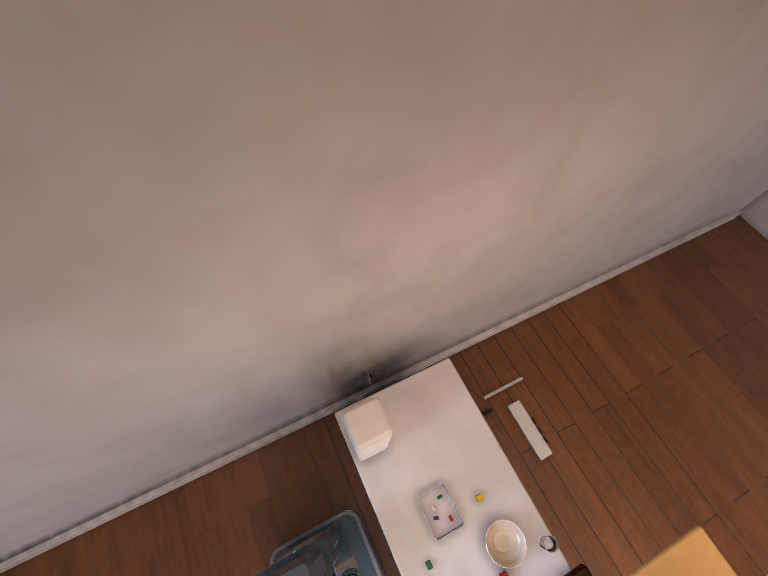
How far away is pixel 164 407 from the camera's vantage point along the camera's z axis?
1.277 meters

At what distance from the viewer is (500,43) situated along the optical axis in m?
0.664

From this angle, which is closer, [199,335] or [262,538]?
[199,335]

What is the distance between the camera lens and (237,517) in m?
2.101

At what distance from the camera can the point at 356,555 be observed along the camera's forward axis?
1.833 m

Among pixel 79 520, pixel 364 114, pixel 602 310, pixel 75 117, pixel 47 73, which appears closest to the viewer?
pixel 47 73

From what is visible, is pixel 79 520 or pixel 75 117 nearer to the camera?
pixel 75 117

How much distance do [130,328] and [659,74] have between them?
1.410 m

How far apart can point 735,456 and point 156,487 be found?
3.387m

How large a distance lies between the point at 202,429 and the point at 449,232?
4.357ft

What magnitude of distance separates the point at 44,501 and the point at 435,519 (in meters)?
1.517

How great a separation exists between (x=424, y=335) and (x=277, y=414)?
33.83 inches

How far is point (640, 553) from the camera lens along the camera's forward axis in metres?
2.088

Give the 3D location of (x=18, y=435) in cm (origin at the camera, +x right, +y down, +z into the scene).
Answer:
(-96.0, 38.8, 100.9)

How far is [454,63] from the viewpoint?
65.5 cm

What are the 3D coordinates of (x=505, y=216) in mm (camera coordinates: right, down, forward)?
(395, -233, 1249)

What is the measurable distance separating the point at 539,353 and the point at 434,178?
2064 millimetres

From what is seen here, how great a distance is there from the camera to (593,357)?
8.539ft

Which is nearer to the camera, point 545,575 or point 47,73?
point 47,73

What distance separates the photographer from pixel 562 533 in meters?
2.119

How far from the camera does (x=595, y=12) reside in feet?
2.306

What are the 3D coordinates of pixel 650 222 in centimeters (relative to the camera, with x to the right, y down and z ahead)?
(151.5, -37.2, 218.3)

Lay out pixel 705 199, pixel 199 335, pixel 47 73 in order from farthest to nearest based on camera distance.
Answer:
pixel 705 199, pixel 199 335, pixel 47 73
